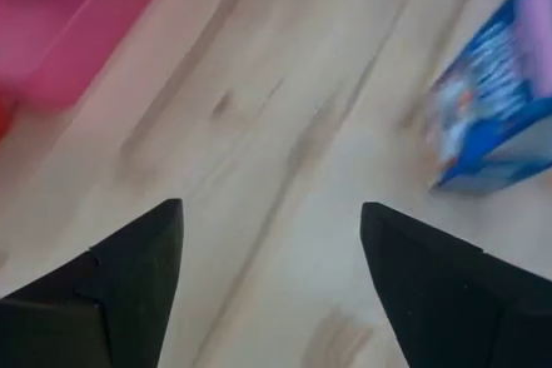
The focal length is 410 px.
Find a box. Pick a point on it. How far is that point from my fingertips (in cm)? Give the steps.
Where the fingertips would meet: at (274, 217), depth ≈ 11.0 cm
Box: at (528, 98), depth ≈ 17.7 cm
Ahead = object depth − fingertip depth = 17.7 − 11.0 = 6.7 cm
Right of the fingertips ≈ 11.9 cm
Down from the fingertips ≈ -4.0 cm
Total distance = √(ahead² + right² + down²) = √(6.7² + 11.9² + (-4.0)²) = 14.2 cm
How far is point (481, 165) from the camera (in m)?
0.227
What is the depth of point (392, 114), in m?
0.297
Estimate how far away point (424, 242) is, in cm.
7.9
